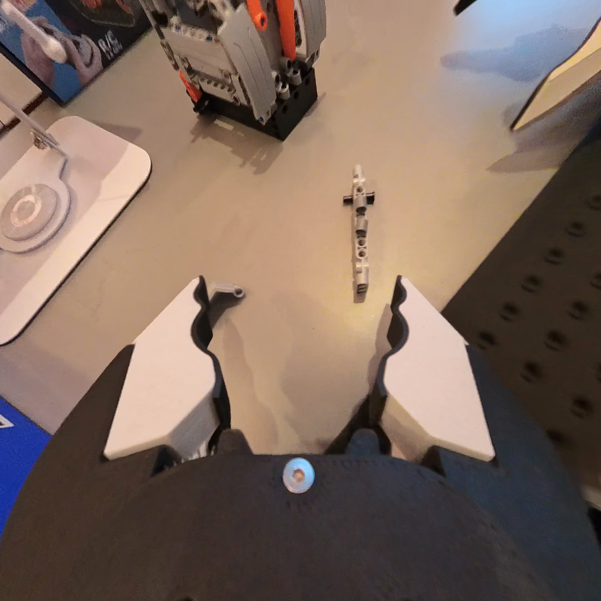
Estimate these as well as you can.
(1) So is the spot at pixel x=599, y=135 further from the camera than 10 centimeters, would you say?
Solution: Yes
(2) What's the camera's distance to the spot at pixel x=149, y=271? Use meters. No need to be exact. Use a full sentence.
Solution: Looking through the camera, the spot at pixel x=149, y=271 is about 0.22 meters away.
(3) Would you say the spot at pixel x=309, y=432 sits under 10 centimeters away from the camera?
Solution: No
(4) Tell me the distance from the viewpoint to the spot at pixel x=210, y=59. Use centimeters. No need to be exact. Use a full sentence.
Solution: From the lens, the spot at pixel x=210, y=59 is about 18 centimeters away.
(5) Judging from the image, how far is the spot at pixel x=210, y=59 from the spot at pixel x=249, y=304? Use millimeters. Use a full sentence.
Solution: Measured point to point, the spot at pixel x=210, y=59 and the spot at pixel x=249, y=304 are 176 millimeters apart.
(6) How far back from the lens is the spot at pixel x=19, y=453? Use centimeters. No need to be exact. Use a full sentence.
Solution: The spot at pixel x=19, y=453 lies at roughly 16 centimeters from the camera.
